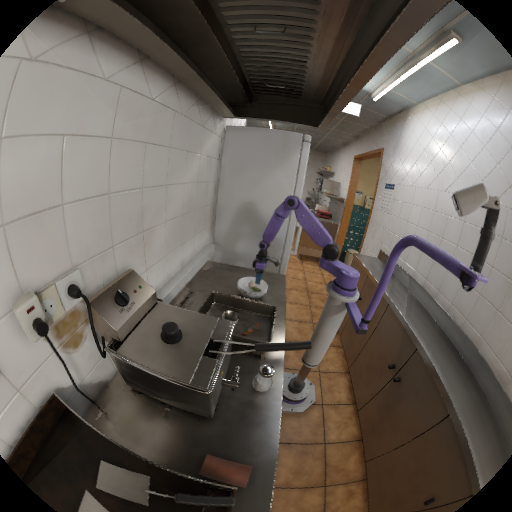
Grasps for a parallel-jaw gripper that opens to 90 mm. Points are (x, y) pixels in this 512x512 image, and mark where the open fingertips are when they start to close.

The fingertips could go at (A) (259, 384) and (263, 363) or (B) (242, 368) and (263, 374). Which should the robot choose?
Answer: A

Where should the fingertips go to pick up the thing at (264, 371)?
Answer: [[255, 370], [275, 376]]

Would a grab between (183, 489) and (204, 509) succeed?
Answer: Yes

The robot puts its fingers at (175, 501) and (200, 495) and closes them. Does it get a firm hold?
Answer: No

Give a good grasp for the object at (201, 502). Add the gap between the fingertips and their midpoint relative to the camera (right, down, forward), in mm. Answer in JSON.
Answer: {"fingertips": [[188, 490], [188, 507]], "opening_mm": 45, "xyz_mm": [-135, 485, 146]}

